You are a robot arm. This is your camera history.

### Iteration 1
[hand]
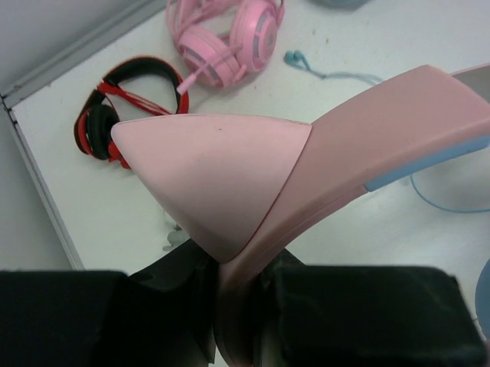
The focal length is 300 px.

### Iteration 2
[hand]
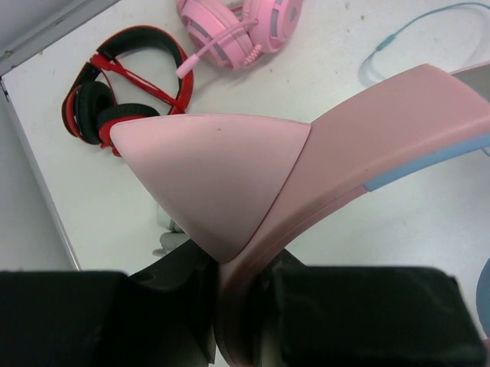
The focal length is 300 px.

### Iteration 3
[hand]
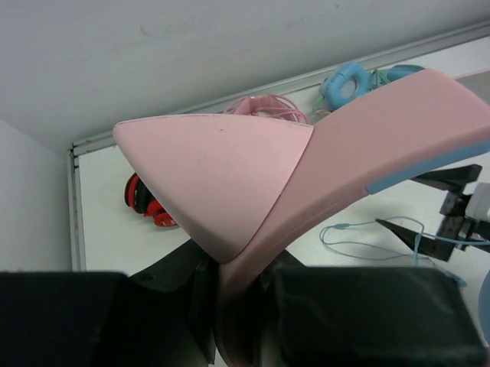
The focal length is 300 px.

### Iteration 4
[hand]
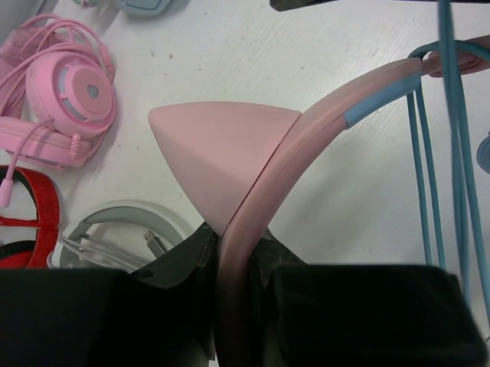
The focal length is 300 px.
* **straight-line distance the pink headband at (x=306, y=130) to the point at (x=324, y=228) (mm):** 278
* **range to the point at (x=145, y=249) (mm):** 399
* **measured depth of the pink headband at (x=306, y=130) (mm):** 87
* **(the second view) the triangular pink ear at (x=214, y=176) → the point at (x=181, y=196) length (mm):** 12
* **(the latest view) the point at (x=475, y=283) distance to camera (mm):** 311
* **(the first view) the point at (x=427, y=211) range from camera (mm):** 457
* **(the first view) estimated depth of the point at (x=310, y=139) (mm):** 88
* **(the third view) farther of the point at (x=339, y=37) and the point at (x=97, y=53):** point at (x=339, y=37)
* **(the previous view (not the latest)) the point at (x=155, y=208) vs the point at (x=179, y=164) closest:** point at (x=179, y=164)
